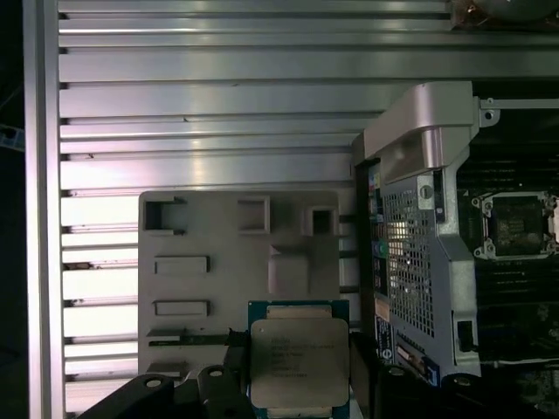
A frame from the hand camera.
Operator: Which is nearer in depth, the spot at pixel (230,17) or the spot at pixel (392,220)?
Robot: the spot at pixel (392,220)
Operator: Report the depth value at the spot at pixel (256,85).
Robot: about 39.2 cm
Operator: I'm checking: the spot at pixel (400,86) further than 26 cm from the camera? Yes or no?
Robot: yes
